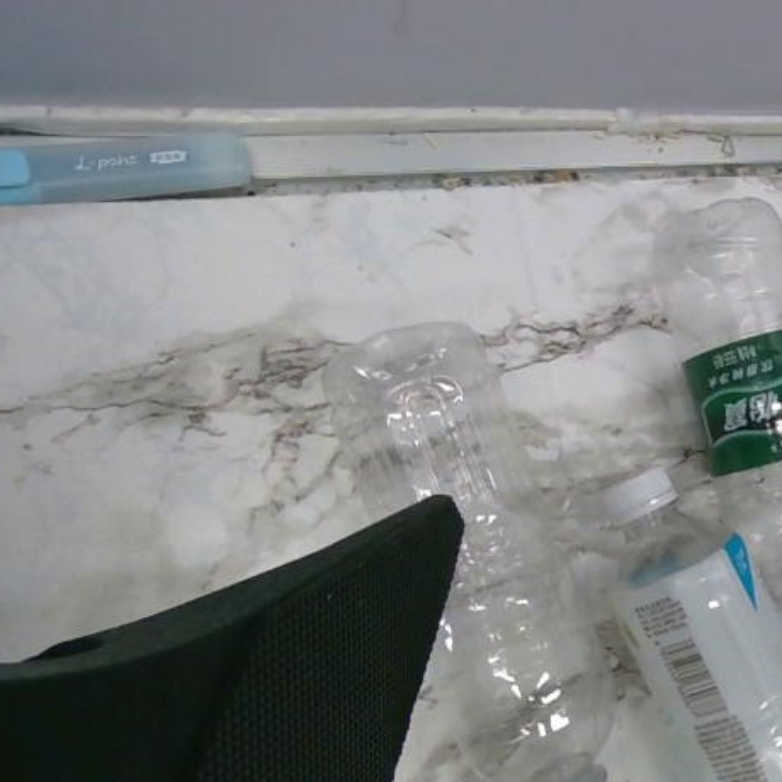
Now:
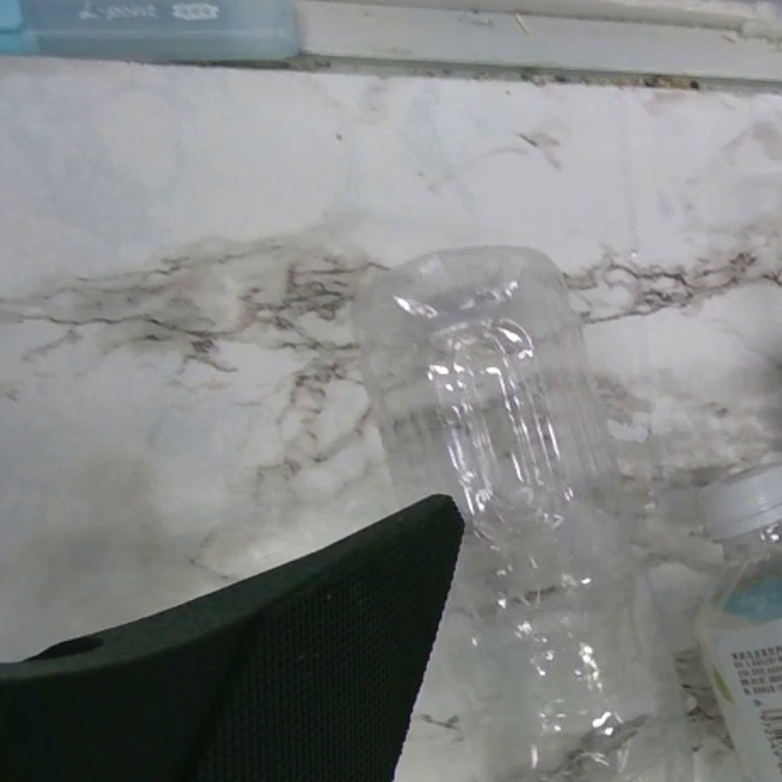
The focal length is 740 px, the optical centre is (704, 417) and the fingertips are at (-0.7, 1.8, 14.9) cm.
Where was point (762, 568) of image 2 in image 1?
[662, 549]
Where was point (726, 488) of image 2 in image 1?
[619, 487]
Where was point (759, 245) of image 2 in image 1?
[634, 299]
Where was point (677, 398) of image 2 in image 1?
[580, 424]
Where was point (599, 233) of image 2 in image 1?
[507, 301]
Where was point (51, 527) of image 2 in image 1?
[87, 570]
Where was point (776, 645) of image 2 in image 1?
[665, 596]
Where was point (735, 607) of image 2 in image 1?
[638, 580]
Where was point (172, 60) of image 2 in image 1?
[151, 195]
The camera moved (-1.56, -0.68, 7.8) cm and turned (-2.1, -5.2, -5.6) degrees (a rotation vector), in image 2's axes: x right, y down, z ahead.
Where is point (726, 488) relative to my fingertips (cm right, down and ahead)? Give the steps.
In image 1: (619, 487)
Lens distortion: small
With the camera's turn undone = (619, 487) rotated by (2.1, 5.2, 5.6) degrees = (682, 454)
Shift in x = 682 − 726 = -44 px
Pixels from centre = 682 − 704 = -22 px
Depth = (focal length × move right − pixels from centre × move ahead) ÷ shift = (740 × (-1.56) − (-22) × 7.8) ÷ (-44) = (-1154.4 − (-171.6)) ÷ (-44) = -982.8 ÷ (-44) = 22.3 cm
Right of the camera = (x − centre x) × depth ÷ focal length = (726 − 704) × 22.3 ÷ 740 = 0.7 cm
Down from the camera = (y − centre y) × depth ÷ focal length = (488 − 417) × 22.3 ÷ 740 = 2.1 cm
From the fingertips = (right, down, depth) − fingertips = (0.7, 2.1, 22.3) − (-0.7, 1.8, 14.9) = (1.4, 0.3, 7.4) cm
Between the fingers? no
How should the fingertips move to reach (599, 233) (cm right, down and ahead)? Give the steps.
In image 1: (507, 301)
Lens distortion: small
With the camera's turn undone = (507, 301) rotated by (2.1, 5.2, 5.6) degrees = (590, 260)
Shift in y = 260 − 233 = 27 px
Pixels from centre = 260 − 417 = -157 px
Depth = (focal length × move down − pixels from centre × move ahead) ÷ shift = (740 × (-0.68) − (-157) × 7.8) ÷ 27 = (-503.2 − (-1224.6)) ÷ 27 = 721.4 ÷ 27 = 26.7 cm
Right of the camera = (x − centre x) × depth ÷ focal length = (599 − 704) × 26.7 ÷ 740 = -3.8 cm
Down from the camera = (y − centre y) × depth ÷ focal length = (233 − 417) × 26.7 ÷ 740 = -6.6 cm
From the fingertips = (right, down, depth) − fingertips = (-3.8, -6.6, 26.7) − (-0.7, 1.8, 14.9) = (-3.1, -8.4, 11.8) cm
Between the fingers? no
